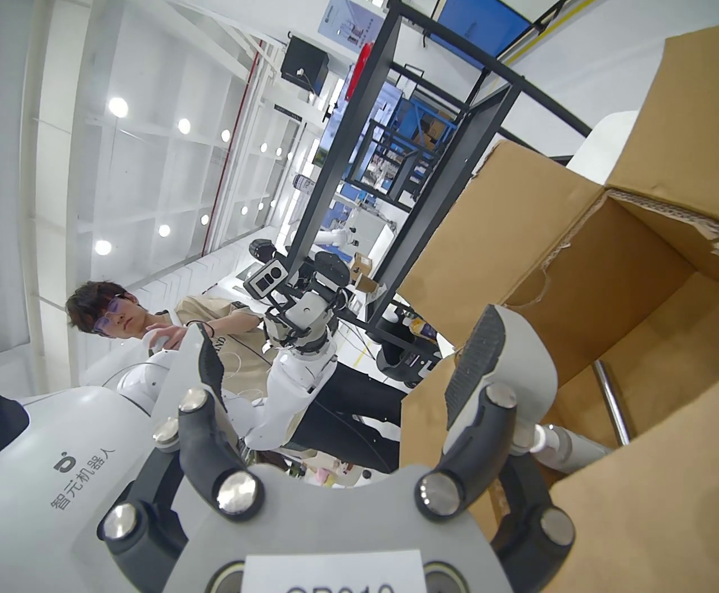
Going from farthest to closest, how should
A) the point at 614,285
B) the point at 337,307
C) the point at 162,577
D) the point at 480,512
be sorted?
1. the point at 337,307
2. the point at 614,285
3. the point at 480,512
4. the point at 162,577

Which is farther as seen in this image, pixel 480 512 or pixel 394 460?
pixel 394 460

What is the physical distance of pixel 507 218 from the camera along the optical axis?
303 mm

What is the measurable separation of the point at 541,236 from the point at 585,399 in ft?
0.694

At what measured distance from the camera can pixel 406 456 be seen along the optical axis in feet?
1.096

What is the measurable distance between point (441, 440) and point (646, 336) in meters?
0.260

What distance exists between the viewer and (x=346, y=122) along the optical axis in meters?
0.698

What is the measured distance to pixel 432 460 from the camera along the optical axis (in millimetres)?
292

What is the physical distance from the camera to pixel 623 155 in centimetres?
21.8

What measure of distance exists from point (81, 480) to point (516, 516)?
16.35 inches

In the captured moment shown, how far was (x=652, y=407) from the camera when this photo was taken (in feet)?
0.853

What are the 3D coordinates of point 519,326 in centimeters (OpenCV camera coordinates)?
(5.0, 1.0, 8.6)

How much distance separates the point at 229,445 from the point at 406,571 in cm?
5.1

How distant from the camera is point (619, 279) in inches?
11.07

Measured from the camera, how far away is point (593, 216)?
0.253 meters

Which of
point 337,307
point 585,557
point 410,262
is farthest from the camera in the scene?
point 410,262

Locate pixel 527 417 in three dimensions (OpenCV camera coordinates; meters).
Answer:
(0.047, 0.034, 0.076)

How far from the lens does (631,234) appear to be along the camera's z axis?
0.839 ft

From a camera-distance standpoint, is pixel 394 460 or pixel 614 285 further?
pixel 394 460

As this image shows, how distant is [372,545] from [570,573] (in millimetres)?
186

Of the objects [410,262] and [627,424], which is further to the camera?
[410,262]

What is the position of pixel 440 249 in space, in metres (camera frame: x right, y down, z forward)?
(0.106, -0.060, 0.361)

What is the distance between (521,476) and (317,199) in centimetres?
79.5
